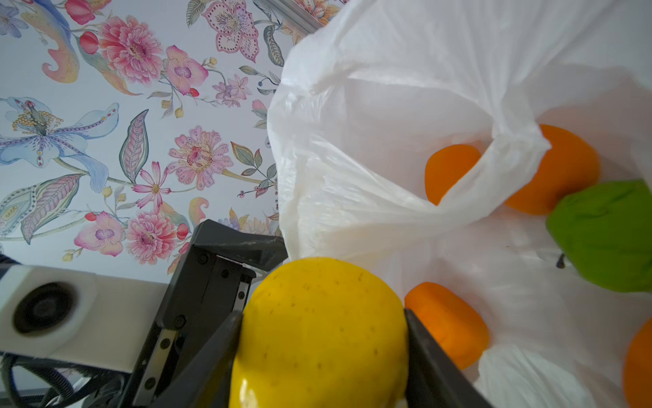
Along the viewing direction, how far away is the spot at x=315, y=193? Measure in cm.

14.0 cm

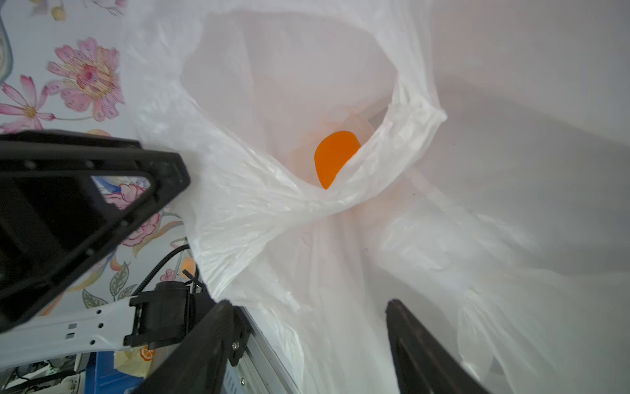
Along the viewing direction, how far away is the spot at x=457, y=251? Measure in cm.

19.8 cm

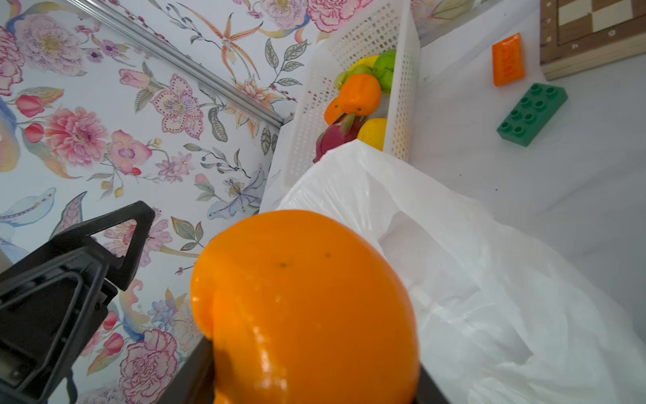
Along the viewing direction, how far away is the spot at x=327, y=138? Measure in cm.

48.3 cm

